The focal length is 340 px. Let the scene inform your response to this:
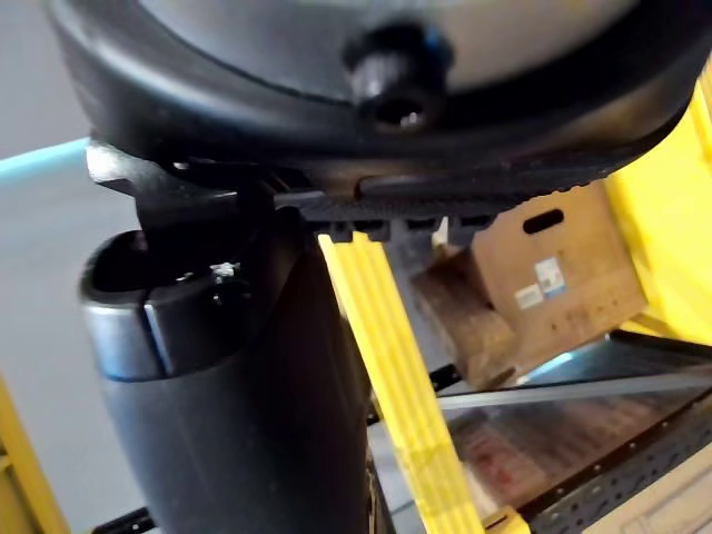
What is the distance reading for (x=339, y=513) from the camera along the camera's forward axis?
0.240 feet

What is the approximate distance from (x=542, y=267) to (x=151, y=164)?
664mm

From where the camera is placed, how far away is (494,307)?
60.5 centimetres

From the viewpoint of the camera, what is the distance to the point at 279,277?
6.1 cm

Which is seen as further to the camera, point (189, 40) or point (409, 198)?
point (409, 198)

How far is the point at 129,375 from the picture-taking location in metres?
0.05

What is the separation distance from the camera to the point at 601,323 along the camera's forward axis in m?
0.66

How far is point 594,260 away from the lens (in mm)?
634

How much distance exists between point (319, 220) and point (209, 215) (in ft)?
0.08

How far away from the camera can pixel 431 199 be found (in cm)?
6.8

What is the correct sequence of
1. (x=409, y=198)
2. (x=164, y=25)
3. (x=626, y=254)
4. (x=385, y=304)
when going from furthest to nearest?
(x=626, y=254)
(x=385, y=304)
(x=409, y=198)
(x=164, y=25)

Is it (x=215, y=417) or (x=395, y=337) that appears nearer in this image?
(x=215, y=417)

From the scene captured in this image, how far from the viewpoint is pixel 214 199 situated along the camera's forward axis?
6.1 cm

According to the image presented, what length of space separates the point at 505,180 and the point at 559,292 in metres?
0.66

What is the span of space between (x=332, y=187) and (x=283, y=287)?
2.1 cm

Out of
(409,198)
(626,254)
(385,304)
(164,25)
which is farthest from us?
(626,254)

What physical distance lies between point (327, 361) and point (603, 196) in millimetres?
729

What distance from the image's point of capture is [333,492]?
0.229ft

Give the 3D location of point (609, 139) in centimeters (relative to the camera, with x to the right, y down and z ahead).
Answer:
(4.1, -2.2, 5.5)

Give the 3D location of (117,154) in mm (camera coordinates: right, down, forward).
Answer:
(-45, -22, 61)

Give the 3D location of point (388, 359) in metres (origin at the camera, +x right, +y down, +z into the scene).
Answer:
(0.027, 0.092, 0.353)
